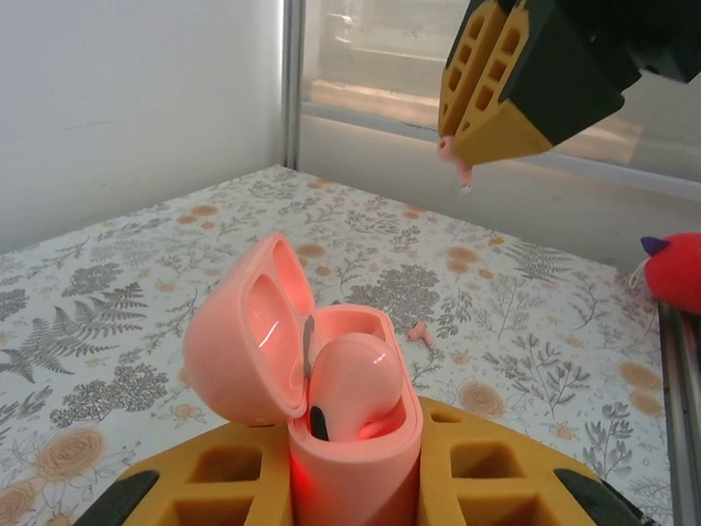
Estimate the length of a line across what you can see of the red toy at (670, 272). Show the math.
Actual span ≈ 8.7 cm
Opposite edges: (670, 236), (670, 305)
Apparent span = 305 - 236 = 69 px
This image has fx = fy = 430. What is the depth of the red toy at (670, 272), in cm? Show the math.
Distance = focal length * actual span / apparent span = 430 * 8.7 / 69 = 54.2 cm
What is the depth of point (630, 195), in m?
0.687
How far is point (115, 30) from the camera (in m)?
0.579
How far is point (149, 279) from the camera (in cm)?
49.7
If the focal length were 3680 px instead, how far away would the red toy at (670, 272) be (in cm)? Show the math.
Distance = focal length * actual span / apparent span = 3680 * 8.7 / 69 = 464.0 cm
